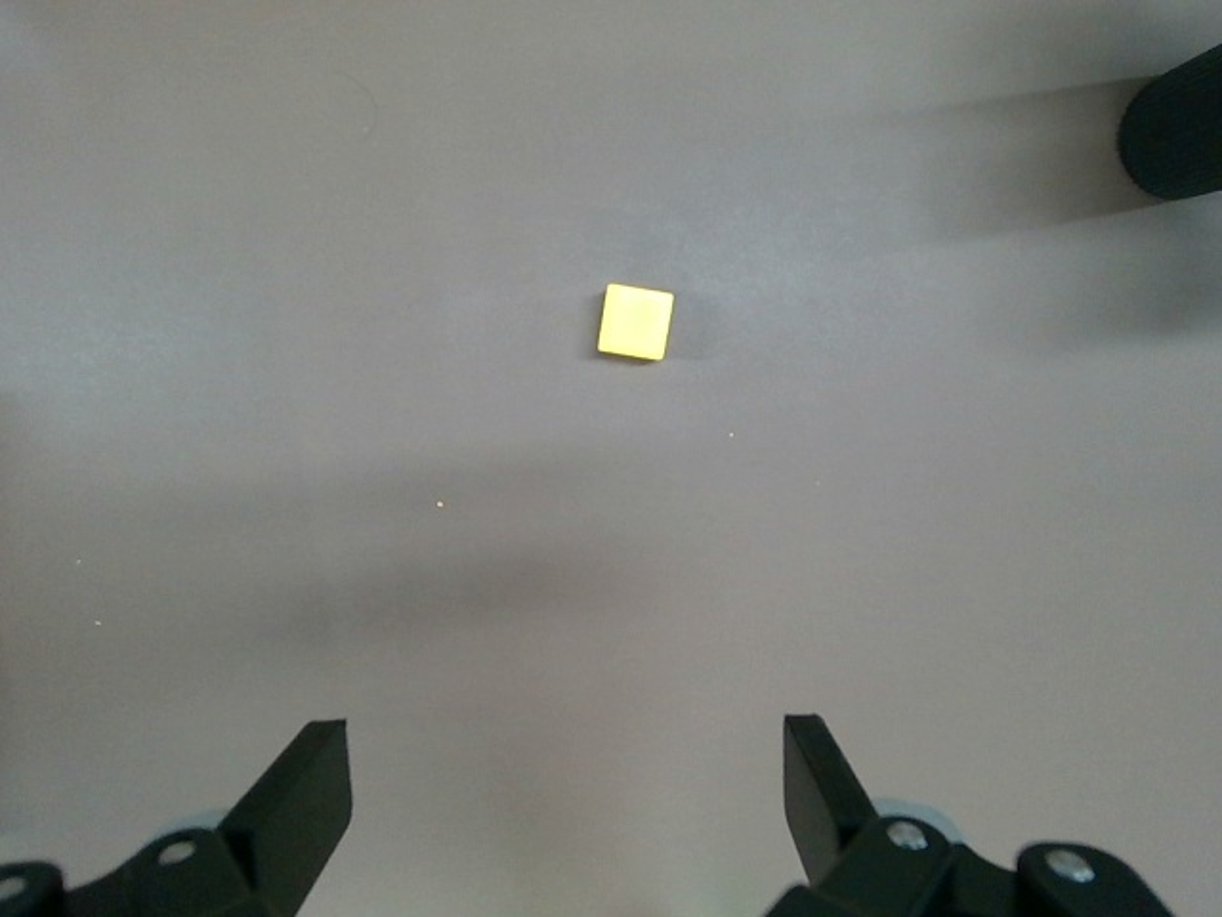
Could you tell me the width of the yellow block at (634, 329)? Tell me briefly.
The span of the yellow block at (634, 329) from edge to edge is 2.0in.

